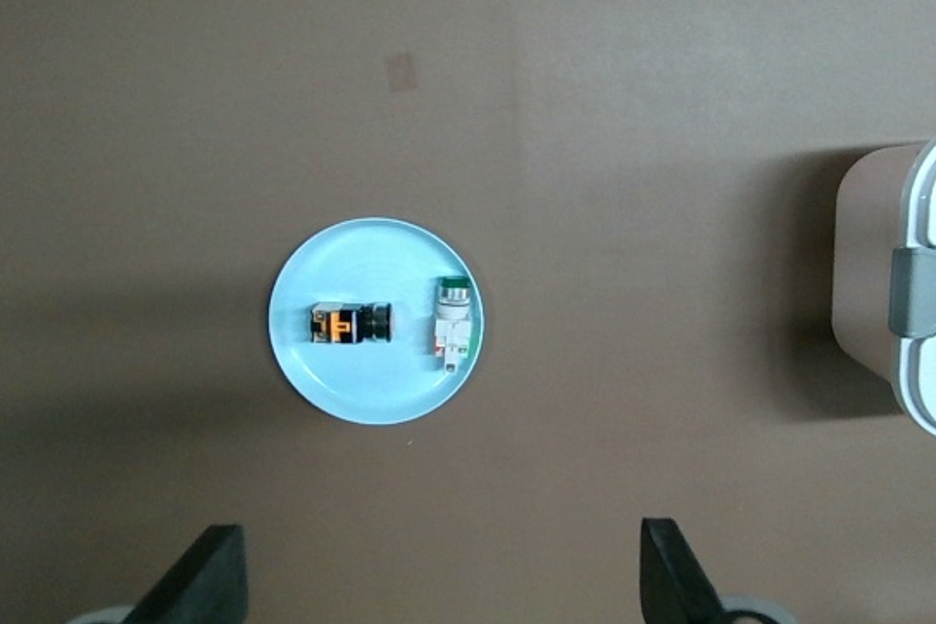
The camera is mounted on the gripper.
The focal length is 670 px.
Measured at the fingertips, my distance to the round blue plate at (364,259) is 44.0 cm.
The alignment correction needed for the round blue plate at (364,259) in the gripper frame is 10.0 cm to the left and 4.6 cm up.
